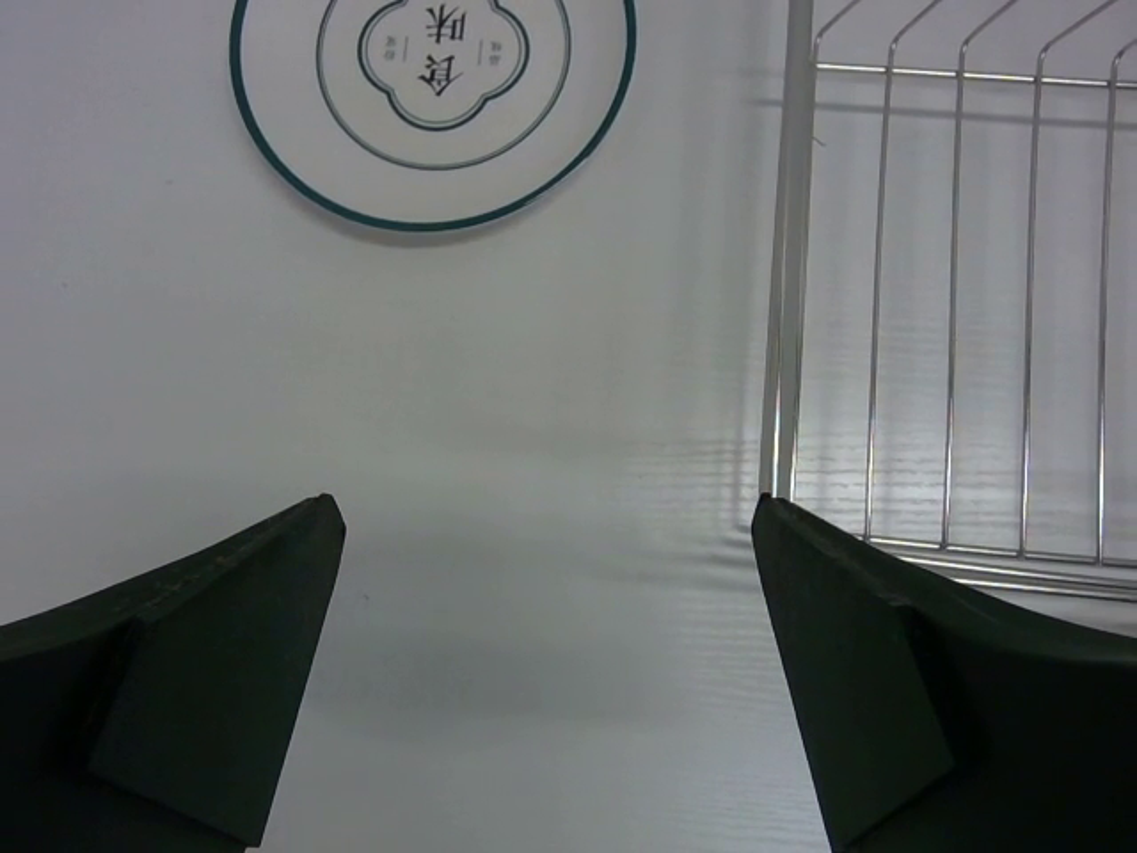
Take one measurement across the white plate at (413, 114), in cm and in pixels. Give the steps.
Actual size: about 17.0 cm
Edges: (242, 115), (615, 115)
Size in the image = 615 - 242 = 373 px
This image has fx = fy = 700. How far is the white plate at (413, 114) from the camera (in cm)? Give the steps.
Distance = focal length * actual size / size in the image = 700 * 17.0 / 373 = 31.9 cm
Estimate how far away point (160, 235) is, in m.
0.316
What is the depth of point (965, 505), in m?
0.287
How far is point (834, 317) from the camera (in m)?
0.299
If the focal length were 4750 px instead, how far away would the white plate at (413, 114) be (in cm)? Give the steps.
Distance = focal length * actual size / size in the image = 4750 * 17.0 / 373 = 216.5 cm
